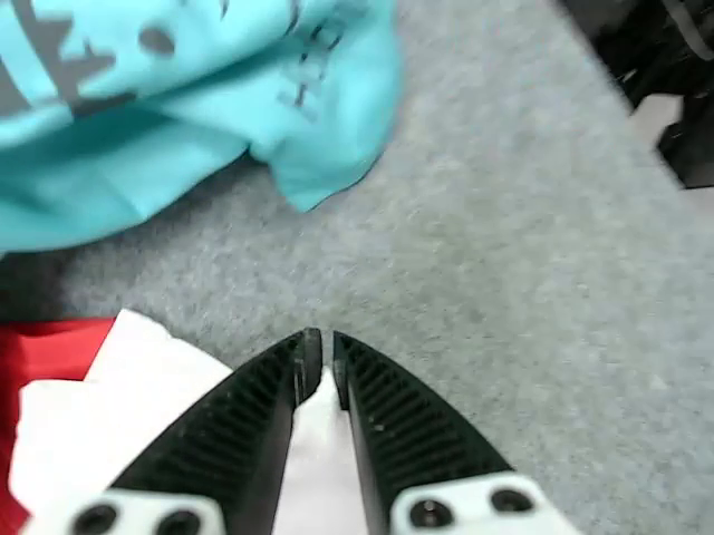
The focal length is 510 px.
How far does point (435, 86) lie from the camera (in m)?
0.27

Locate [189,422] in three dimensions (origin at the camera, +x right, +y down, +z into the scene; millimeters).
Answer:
(-29, 30, 95)

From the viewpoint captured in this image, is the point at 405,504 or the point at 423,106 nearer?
the point at 405,504

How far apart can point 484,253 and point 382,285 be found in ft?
0.21

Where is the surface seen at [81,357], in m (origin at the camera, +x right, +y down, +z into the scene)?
(-0.107, 0.040, 0.208)

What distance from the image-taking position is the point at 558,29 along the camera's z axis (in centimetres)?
29.8

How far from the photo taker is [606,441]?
0.30 metres

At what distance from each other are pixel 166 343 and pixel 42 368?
0.05m

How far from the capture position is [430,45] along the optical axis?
26.8 centimetres

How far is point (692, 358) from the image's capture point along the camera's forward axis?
32.9cm

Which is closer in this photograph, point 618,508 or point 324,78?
point 324,78

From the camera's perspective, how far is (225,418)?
0.320ft

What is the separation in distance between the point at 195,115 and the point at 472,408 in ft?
0.66

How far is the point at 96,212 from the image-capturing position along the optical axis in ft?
0.56

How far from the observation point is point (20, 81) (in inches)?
5.69

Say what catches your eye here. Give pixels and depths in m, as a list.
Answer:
- teal shirt (169, 100): 0.171 m

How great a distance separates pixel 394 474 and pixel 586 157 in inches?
10.80

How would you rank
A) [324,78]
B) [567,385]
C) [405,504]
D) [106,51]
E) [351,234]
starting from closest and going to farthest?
[405,504]
[106,51]
[324,78]
[351,234]
[567,385]
